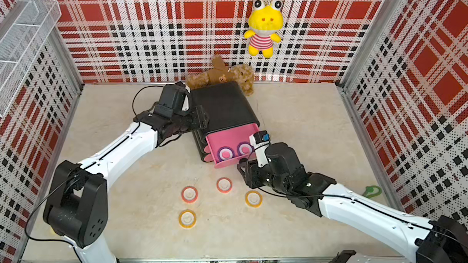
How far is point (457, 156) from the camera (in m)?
0.741
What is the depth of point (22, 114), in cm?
90.0
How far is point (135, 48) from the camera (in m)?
1.157
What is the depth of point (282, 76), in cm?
127.2
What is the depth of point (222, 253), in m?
0.804
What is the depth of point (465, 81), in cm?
71.6
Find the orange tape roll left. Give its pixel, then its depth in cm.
(187, 219), 86.8 cm
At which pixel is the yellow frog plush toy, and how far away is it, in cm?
(265, 21), 93.6 cm
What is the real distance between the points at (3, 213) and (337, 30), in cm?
127.8
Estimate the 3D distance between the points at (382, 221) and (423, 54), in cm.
62.8
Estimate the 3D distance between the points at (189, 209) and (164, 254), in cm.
14.5
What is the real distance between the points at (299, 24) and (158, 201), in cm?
81.6
